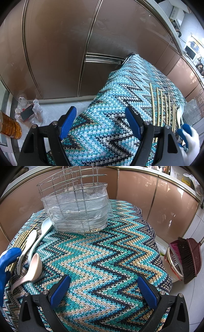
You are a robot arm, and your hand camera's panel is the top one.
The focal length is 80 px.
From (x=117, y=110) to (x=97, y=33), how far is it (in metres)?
0.261

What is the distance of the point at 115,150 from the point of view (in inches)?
3.42

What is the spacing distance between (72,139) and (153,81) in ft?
0.994

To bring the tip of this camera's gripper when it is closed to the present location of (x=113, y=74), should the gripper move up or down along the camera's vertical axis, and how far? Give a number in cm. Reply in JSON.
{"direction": "up", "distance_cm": 7.1}

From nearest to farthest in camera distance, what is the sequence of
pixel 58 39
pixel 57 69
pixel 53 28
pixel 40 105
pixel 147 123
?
pixel 147 123 → pixel 53 28 → pixel 58 39 → pixel 57 69 → pixel 40 105

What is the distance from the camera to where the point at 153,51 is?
15.57 inches

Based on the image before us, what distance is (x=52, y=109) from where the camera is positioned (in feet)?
1.644

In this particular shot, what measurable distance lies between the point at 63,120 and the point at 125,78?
17.4cm

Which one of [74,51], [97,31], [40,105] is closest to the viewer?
[97,31]

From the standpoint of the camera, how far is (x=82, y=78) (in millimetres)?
403

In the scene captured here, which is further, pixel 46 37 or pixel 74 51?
pixel 74 51

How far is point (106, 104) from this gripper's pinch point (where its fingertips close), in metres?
0.011

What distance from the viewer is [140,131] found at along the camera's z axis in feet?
0.208

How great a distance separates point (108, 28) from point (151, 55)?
1.212 ft

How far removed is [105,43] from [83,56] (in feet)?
0.356

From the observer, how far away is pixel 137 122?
0.074 m

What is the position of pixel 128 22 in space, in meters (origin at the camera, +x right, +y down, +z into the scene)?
(0.108, -0.253, 0.222)

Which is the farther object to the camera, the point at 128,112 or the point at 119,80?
the point at 119,80

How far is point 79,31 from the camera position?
0.211 meters

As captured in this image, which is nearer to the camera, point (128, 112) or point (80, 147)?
point (80, 147)

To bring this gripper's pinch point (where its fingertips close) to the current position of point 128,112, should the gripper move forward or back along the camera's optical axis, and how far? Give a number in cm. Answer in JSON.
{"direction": "back", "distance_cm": 3.0}

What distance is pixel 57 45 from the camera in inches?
8.68

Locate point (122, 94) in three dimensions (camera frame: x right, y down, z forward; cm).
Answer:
(4.7, 1.8, 16.2)

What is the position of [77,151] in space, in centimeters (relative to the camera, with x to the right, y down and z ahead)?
(-3.0, 8.5, 7.2)

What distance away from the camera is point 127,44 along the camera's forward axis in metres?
0.316

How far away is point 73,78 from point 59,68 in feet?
0.327

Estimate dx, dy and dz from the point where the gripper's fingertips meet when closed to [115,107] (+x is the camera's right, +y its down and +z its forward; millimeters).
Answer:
(26, 4, 5)
